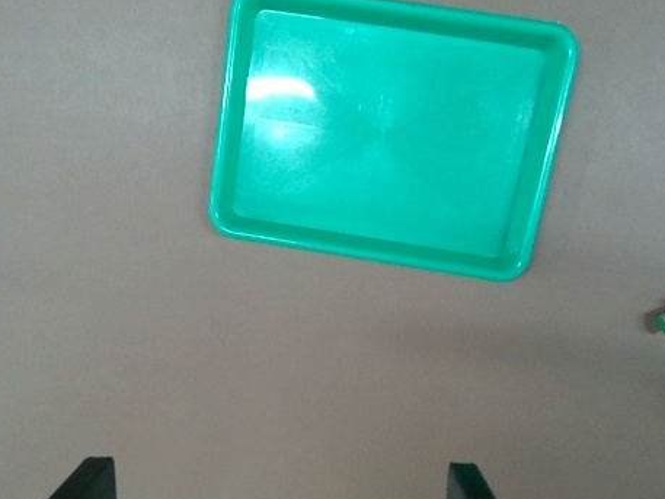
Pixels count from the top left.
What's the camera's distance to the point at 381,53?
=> 58.1cm
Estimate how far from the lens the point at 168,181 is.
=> 61.4cm
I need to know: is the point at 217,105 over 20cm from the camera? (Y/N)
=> Y
